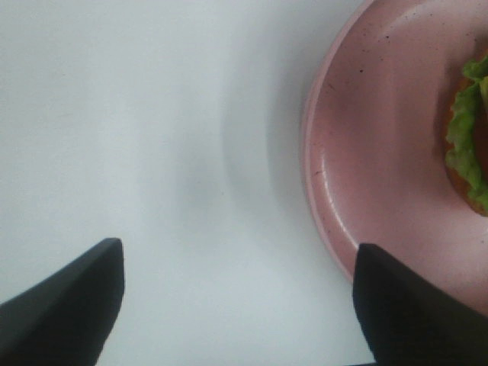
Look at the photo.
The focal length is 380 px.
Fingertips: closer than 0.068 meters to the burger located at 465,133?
no
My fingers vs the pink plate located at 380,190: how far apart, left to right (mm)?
77 millimeters to the right
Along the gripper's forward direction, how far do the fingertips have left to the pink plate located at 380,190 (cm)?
approx. 10.9 centimeters
